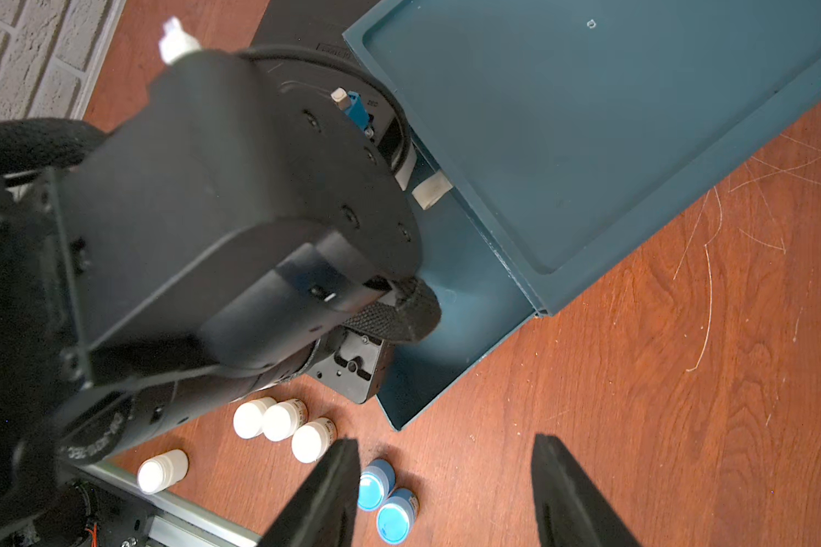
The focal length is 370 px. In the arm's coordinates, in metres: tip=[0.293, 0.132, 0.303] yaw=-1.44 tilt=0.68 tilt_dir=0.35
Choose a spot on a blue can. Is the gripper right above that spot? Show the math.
Blue can: at (376, 477)
Going straight down, the gripper lands at: (501, 366)
Error right in the image ≈ -0.119 m
Error up in the image ≈ -0.096 m
Image right, in the arm's axes = (cos(yaw), sin(yaw)) = (cos(-1.44), sin(-1.44)) = (0.130, -0.991)
Image up, in the arm's axes = (-sin(yaw), cos(yaw)) = (0.991, 0.130)
Move = error right × image right + error up × image up = -0.119 × (0.130, -0.991) + (-0.096) × (0.991, 0.130) = (-0.111, 0.105) m
Target = tip + move = (0.293, 0.132) + (-0.111, 0.105) = (0.182, 0.237) m
Length of the move = √((-0.111)² + 0.105²) = 0.153 m
Lined up (within 0.02 m)? 0.153 ≥ 0.02, so no
